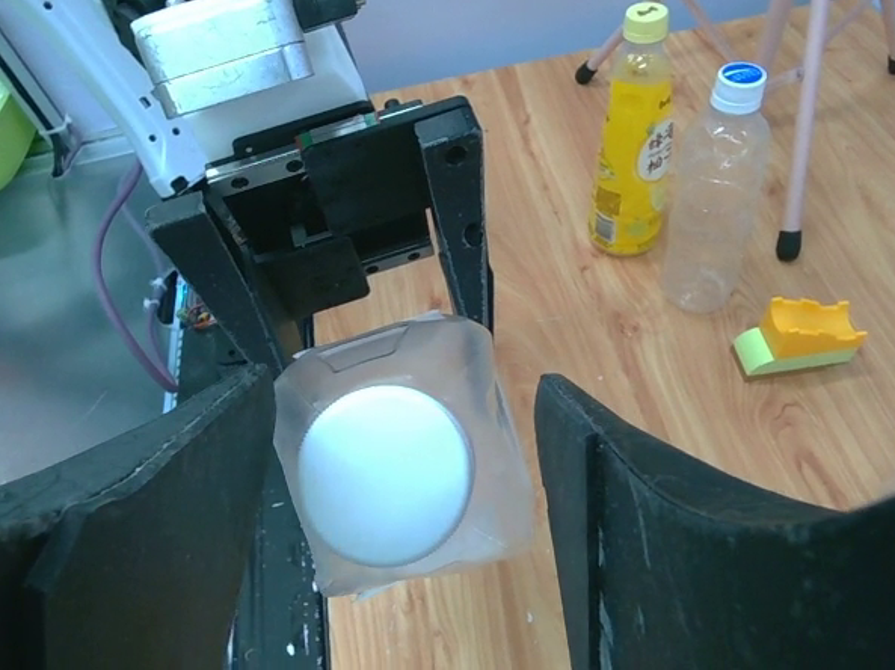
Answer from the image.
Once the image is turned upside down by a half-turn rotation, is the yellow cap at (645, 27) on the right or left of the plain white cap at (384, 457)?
Left.
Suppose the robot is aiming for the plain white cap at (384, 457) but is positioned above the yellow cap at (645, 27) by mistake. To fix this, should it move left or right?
Left.
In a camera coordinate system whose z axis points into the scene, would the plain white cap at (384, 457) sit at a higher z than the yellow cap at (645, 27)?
No.
